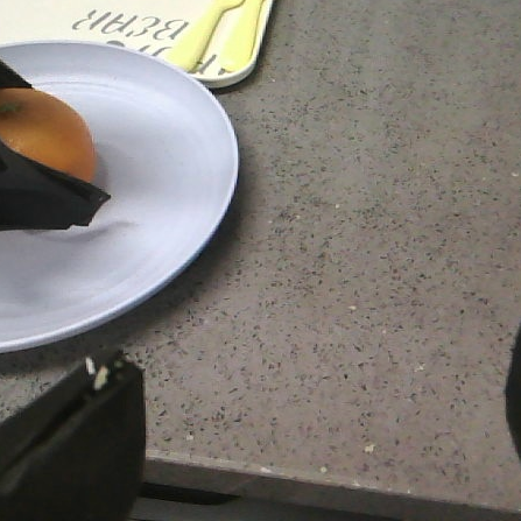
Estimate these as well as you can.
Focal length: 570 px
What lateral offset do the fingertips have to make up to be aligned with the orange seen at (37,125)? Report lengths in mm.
Left 137 millimeters.
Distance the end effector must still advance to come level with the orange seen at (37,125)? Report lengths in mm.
184 millimeters.
